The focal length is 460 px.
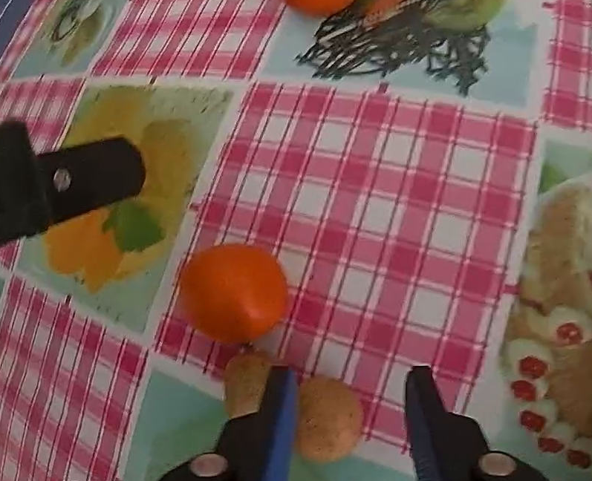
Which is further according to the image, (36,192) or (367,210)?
(367,210)

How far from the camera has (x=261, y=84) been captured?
7.61 inches

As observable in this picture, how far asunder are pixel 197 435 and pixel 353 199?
0.11 meters

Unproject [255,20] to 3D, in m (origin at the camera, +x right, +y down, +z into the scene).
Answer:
(-0.022, -0.109, 0.207)

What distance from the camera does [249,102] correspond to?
193 mm

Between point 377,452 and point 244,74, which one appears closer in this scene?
point 377,452

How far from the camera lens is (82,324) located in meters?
0.20

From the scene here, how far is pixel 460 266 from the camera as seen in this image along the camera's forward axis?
142 millimetres

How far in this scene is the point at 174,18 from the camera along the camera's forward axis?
0.23m

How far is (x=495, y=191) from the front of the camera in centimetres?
14.4

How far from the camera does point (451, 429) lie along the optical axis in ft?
0.28

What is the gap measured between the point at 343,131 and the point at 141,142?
103mm

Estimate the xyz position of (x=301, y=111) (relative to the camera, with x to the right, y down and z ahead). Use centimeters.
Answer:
(0.2, -5.2, 18.1)

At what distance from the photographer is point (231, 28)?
0.21 metres

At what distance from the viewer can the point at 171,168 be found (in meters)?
0.20

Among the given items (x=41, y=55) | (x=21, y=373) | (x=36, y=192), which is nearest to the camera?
(x=36, y=192)

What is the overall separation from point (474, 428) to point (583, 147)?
0.11 metres

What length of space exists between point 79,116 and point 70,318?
11.7cm

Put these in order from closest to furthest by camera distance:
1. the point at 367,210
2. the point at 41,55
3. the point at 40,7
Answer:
1. the point at 367,210
2. the point at 41,55
3. the point at 40,7

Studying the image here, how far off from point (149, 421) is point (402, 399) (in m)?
0.10

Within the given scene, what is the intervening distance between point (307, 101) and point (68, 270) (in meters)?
0.14

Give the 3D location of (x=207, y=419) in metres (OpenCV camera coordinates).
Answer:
(-0.035, 0.067, 0.161)

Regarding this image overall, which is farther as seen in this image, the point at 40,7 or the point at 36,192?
the point at 40,7
